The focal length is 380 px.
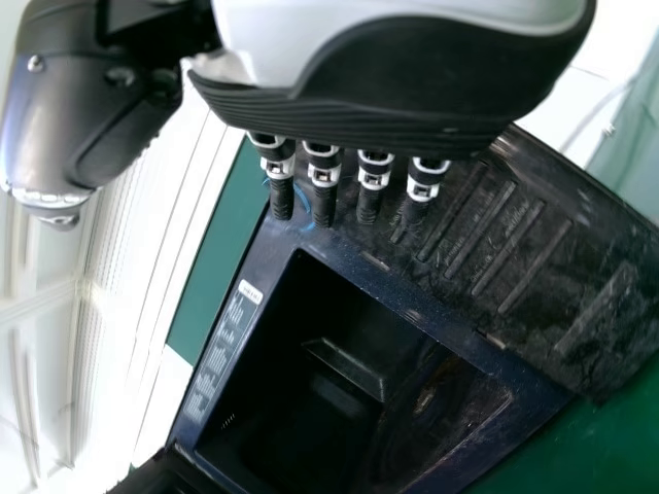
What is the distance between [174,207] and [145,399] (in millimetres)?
638

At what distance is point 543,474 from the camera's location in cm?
20.8

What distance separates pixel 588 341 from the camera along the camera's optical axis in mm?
183

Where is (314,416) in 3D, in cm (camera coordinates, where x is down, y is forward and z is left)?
(24.4, 50.3, 6.1)

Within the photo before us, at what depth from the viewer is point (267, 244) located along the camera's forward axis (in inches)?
10.36

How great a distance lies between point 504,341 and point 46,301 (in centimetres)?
113.4

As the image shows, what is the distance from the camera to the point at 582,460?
7.25 inches

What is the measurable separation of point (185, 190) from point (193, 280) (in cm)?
20.4

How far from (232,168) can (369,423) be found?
52.6 cm

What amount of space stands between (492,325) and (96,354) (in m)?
1.264

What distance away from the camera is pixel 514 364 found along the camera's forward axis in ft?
0.762

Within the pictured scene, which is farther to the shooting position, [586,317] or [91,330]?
[91,330]

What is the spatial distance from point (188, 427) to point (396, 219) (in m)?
0.327

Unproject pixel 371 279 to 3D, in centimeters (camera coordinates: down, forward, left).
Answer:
(2.4, 24.3, -0.8)

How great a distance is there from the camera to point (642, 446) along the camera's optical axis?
149 mm

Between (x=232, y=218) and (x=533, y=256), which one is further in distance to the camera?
(x=232, y=218)

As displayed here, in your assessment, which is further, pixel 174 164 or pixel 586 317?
pixel 174 164

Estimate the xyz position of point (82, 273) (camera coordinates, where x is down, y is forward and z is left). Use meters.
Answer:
(0.093, 0.948, 0.797)

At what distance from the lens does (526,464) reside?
9.05 inches

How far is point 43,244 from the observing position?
749 mm

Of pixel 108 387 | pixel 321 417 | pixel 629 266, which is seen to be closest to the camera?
pixel 629 266

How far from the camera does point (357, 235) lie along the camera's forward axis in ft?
0.699

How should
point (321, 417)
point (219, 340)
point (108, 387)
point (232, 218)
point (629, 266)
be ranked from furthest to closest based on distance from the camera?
point (108, 387) > point (232, 218) > point (321, 417) > point (219, 340) > point (629, 266)
